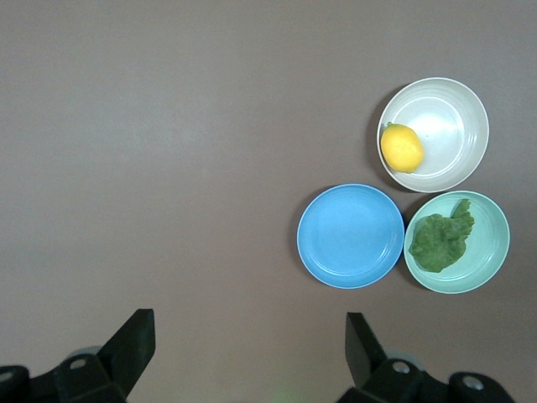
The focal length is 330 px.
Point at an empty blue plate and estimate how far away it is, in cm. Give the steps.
Location: (351, 235)
Endpoints: (297, 236), (404, 236)
Apparent span = 404 - 297 = 107 px
True span ≈ 19.4 cm
Distance from the camera = focal length * true span / apparent span = 330 * 19.4 / 107 = 59.8 cm
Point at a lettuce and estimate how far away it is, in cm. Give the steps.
Location: (440, 240)
Endpoints: (411, 253), (473, 225)
Apparent span = sqrt((473 - 411)^2 + (253 - 225)^2) = 68 px
True span ≈ 12.4 cm
Distance from the camera = focal length * true span / apparent span = 330 * 12.4 / 68 = 60.2 cm
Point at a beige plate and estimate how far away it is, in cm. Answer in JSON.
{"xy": [452, 117], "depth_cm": 57.5}
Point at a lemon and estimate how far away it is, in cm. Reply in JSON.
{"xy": [401, 149], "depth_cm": 53.0}
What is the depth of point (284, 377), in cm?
66.3
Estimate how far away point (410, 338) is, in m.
0.65
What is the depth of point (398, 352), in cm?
65.4
